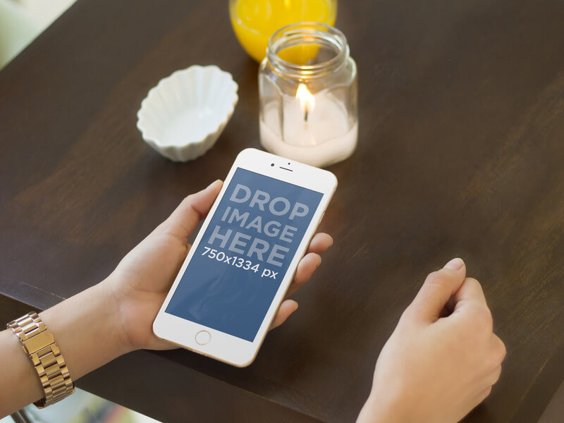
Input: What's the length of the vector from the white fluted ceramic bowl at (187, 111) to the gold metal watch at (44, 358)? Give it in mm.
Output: approx. 233 millimetres
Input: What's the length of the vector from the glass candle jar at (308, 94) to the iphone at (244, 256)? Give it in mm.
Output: approx. 130 millimetres
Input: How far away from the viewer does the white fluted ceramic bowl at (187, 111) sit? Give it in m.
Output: approx. 0.755 metres
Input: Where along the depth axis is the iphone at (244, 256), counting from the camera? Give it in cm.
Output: approx. 62.6 centimetres
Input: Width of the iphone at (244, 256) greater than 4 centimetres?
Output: yes
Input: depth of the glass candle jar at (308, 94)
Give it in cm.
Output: approx. 68.4 centimetres
